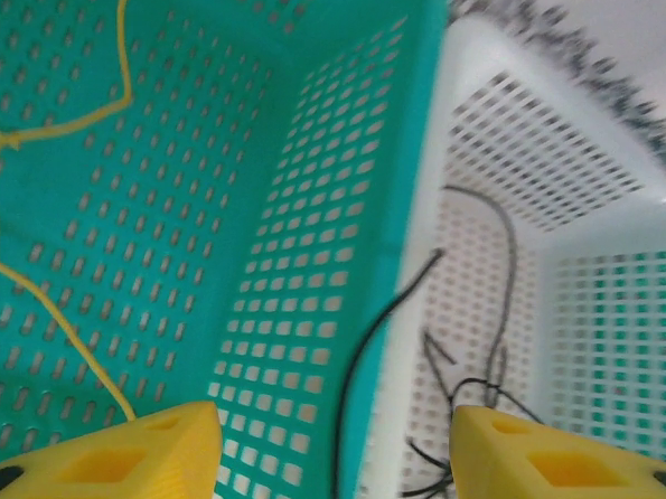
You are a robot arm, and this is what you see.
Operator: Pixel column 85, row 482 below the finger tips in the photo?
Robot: Yes.
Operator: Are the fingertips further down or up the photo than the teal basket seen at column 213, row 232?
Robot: Down.
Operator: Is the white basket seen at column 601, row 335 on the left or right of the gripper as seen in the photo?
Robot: Right.
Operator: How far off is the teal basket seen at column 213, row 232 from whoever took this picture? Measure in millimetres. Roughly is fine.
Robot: 237 mm.
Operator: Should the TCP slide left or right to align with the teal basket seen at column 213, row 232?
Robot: Left.
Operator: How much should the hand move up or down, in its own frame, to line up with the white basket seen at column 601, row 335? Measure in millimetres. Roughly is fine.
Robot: Down 125 mm.
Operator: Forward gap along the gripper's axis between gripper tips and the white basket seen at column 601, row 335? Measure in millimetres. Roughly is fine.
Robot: 214 mm.
